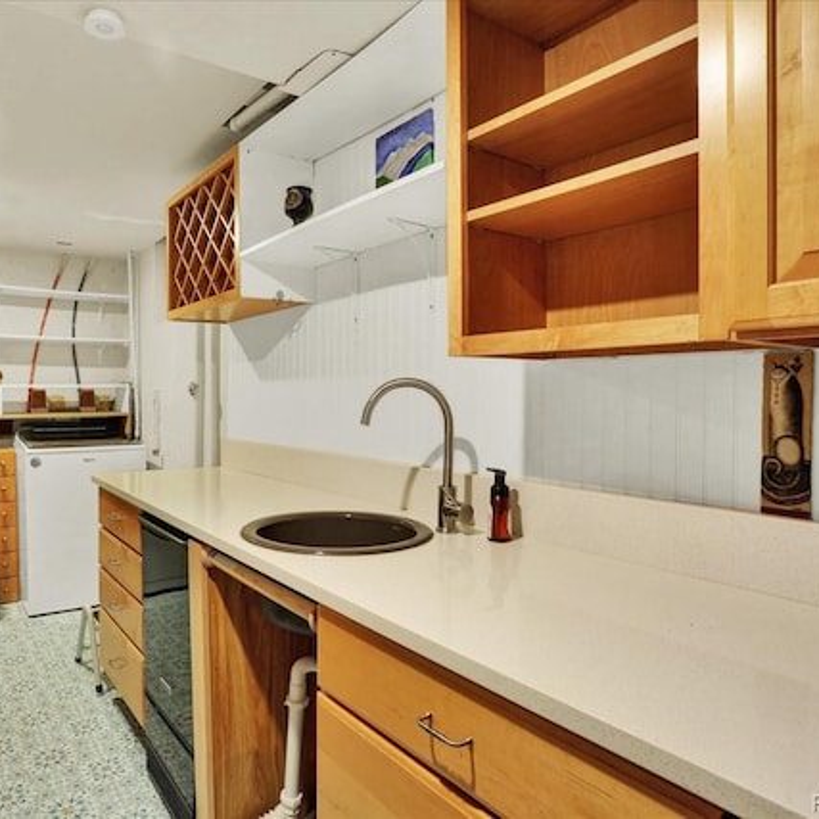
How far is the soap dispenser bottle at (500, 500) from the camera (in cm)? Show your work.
Opposite edges: (500, 468), (501, 542)
Real size ≈ 16.9 cm
Apparent size = √((501 - 500)² + (542 - 468)²) = 74 px
Focal length ≈ 630 px
Depth = focal length × real size / apparent size = 630 × 16.9 / 74 = 143.9 cm
